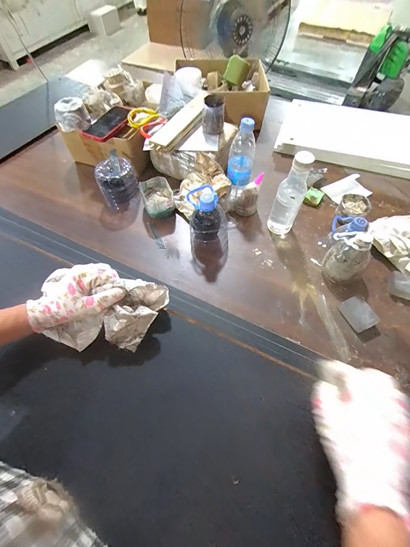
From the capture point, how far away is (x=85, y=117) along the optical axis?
2.268 feet

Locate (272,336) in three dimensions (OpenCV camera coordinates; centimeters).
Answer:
(11.0, 10.3, 40.0)

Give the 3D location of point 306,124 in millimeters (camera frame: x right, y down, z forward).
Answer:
(346, -509, 836)

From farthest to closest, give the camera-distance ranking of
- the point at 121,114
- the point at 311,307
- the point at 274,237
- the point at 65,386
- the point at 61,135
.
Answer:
the point at 61,135 > the point at 121,114 > the point at 274,237 > the point at 311,307 > the point at 65,386

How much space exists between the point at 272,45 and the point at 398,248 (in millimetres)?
1085

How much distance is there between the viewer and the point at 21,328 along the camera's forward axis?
1.110 feet

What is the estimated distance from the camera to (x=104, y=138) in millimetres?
666

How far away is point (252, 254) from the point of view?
624mm

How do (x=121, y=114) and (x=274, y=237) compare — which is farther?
(x=121, y=114)

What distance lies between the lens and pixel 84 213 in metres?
0.68

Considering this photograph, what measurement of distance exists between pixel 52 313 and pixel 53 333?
0.05m

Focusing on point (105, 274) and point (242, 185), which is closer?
point (105, 274)

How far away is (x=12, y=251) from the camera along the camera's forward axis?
0.46 meters

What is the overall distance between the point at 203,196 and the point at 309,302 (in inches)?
13.37

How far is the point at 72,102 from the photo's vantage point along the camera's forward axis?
673 mm

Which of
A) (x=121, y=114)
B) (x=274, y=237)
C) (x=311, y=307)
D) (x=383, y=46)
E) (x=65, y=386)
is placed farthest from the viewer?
(x=383, y=46)

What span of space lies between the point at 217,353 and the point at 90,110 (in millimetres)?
855

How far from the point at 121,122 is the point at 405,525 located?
0.92 metres

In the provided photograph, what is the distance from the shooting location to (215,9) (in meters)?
1.03

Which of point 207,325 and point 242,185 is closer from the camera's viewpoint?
point 207,325

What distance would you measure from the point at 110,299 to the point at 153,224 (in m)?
0.37

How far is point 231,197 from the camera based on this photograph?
686mm

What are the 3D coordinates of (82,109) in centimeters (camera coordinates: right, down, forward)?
(-33.5, -45.0, 66.9)
